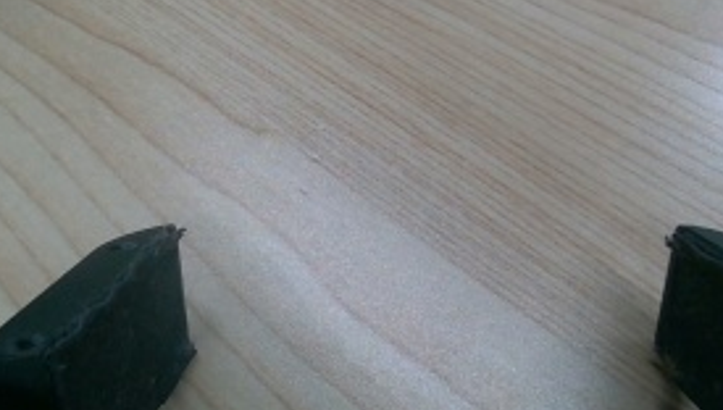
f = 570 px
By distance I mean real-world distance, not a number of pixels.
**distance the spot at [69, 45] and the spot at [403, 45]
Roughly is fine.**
Roughly 8 centimeters.

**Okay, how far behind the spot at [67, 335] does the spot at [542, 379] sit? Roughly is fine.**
Roughly 3 centimeters.

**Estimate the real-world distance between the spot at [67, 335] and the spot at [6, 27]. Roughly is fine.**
Roughly 11 centimeters.

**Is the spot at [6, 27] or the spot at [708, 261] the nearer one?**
The spot at [708, 261].

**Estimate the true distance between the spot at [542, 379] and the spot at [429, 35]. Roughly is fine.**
Roughly 8 centimeters.

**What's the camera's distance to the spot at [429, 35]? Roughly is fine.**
Roughly 14 centimeters.

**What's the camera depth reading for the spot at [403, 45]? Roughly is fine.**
Roughly 13 centimeters.

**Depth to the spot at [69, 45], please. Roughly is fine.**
Roughly 14 centimeters.

